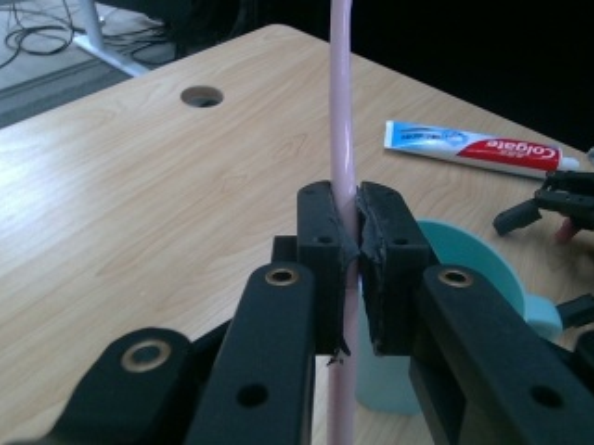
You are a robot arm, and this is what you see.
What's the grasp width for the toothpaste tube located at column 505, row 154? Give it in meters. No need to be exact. 0.03 m
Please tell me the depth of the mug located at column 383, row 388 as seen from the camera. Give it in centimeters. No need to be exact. 22 cm.
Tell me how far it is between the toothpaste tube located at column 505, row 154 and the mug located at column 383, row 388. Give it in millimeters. The distance is about 310 mm.
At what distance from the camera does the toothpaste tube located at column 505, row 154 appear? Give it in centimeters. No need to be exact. It's 43 cm away.
